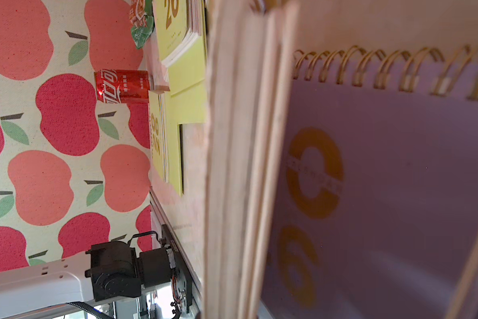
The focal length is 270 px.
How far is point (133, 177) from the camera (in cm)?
79.0
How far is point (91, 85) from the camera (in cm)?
68.5
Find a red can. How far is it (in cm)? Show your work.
Position in the image: (120, 85)
Endpoints: (96, 86), (150, 86)
Apparent span = 150 - 96 = 54 px
Actual span ≈ 10.8 cm
Depth = focal length * actual span / apparent span = 270 * 10.8 / 54 = 54.0 cm
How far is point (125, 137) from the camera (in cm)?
75.2
